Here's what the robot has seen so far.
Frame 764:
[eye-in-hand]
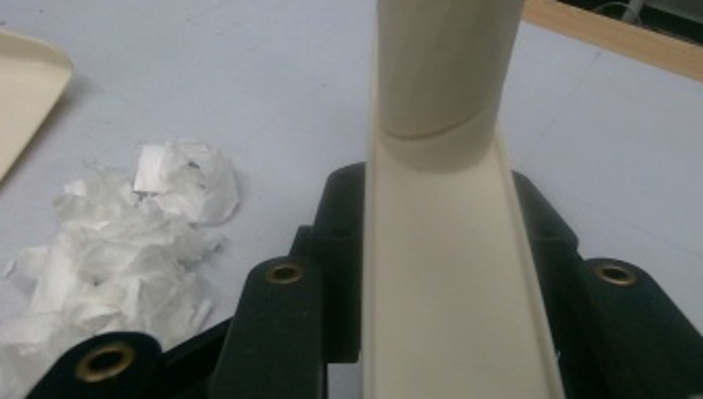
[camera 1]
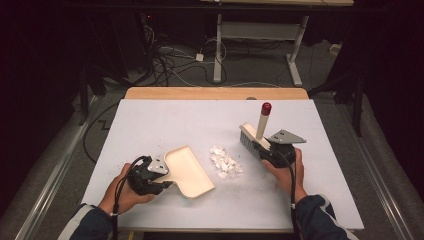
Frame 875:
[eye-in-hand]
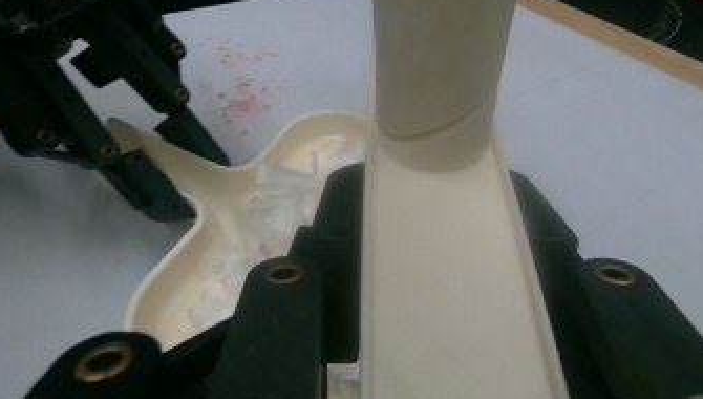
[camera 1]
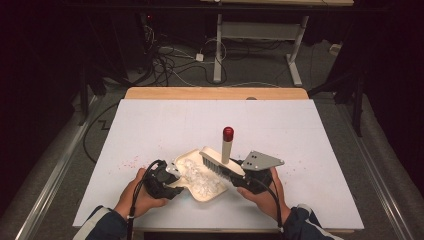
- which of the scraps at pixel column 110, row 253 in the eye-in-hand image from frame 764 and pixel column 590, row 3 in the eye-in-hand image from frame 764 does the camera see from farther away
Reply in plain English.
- Pixel column 590, row 3 in the eye-in-hand image from frame 764 lies farther out.
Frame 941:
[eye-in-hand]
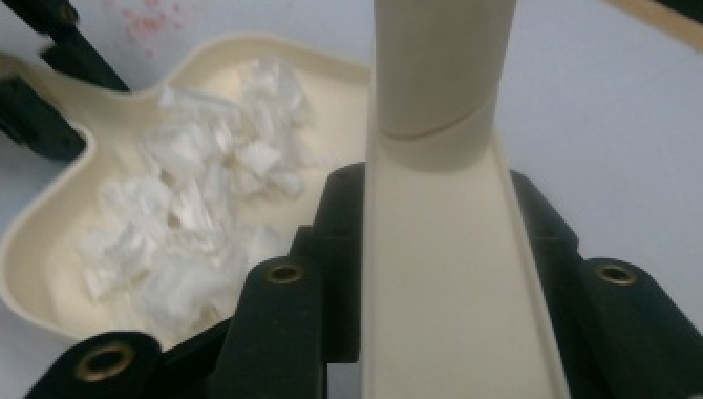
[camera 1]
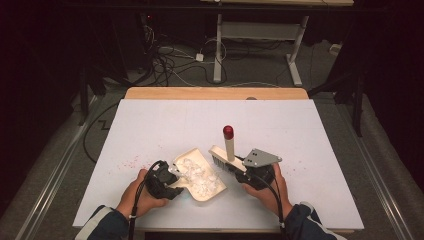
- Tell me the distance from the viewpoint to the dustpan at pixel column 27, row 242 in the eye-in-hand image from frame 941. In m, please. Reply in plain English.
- Estimated at 0.183m.
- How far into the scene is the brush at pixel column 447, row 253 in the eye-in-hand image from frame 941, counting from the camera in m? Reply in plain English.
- Roughly 0.078m from the viewpoint.
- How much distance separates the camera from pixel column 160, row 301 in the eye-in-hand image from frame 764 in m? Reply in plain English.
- Estimated at 0.173m.
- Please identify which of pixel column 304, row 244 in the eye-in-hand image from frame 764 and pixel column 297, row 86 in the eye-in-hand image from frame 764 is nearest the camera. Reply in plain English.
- I'd say pixel column 304, row 244 in the eye-in-hand image from frame 764.
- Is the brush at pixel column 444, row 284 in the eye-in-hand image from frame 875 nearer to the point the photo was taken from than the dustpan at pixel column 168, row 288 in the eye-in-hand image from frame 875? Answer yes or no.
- yes
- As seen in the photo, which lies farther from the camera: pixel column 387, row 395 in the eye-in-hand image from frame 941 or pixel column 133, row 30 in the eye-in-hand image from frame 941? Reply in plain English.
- The more distant is pixel column 133, row 30 in the eye-in-hand image from frame 941.
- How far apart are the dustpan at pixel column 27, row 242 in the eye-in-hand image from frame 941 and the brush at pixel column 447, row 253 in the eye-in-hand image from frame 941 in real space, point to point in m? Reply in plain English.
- I get 0.174m.
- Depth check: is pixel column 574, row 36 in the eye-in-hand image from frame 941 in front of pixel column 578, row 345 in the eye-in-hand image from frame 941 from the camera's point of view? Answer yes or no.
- no
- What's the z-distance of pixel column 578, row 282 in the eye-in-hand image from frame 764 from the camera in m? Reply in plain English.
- Pixel column 578, row 282 in the eye-in-hand image from frame 764 sits about 0.068m away.
